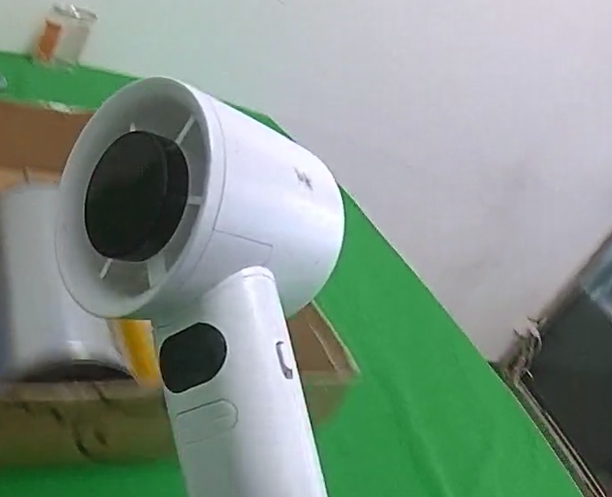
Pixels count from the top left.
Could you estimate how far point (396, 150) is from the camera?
I'd say 126.5 centimeters.
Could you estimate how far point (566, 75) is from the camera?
I'd say 131.3 centimeters.
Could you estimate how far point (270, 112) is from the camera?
I'd say 106.7 centimeters.
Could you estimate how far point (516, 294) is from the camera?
I'd say 193.6 centimeters.
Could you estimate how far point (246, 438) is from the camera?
I'd say 10.5 centimeters.
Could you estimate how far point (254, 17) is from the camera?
I'd say 92.4 centimeters.
